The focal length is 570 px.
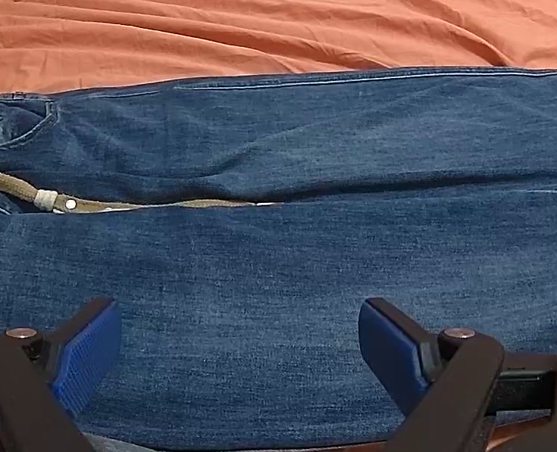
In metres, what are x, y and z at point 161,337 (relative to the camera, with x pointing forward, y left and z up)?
(0.333, 0.071, -0.069)

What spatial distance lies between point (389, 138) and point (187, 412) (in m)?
0.314

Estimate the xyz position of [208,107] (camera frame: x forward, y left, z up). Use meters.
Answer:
(0.532, 0.068, 0.115)

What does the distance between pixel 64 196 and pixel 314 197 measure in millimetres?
200

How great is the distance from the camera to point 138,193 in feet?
1.417

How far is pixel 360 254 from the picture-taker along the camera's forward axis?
1.269 feet

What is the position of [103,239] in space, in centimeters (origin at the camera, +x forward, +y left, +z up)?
(36.9, 11.9, -1.0)

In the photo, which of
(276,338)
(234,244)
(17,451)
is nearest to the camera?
(17,451)

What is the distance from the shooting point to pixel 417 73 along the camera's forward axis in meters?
0.578

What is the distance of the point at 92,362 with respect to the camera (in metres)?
0.107

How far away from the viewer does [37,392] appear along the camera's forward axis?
0.253ft

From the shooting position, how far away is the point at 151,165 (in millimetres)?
464

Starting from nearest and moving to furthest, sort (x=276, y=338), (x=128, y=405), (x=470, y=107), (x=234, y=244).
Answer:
1. (x=128, y=405)
2. (x=276, y=338)
3. (x=234, y=244)
4. (x=470, y=107)

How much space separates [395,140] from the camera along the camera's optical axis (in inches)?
19.73

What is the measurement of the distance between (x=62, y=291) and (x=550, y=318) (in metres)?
0.322

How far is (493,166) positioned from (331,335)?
0.787ft

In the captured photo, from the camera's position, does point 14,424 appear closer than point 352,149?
Yes

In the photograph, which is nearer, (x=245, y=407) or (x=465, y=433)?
(x=465, y=433)

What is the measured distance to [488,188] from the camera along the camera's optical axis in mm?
441

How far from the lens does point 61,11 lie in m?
0.658

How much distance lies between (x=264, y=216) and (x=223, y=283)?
6.2 centimetres

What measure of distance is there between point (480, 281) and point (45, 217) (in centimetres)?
31.1

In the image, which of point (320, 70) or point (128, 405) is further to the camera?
point (320, 70)
